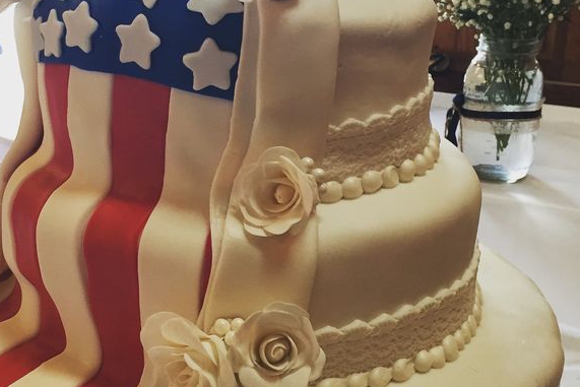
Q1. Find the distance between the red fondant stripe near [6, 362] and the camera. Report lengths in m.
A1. 0.853m

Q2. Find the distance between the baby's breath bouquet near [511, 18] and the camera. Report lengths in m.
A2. 1.427m

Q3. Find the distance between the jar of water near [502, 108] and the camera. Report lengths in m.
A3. 1.473m

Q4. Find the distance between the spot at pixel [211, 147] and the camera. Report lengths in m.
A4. 0.782m

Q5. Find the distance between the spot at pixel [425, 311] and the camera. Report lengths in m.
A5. 0.831m

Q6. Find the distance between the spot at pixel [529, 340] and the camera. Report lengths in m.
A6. 0.922m

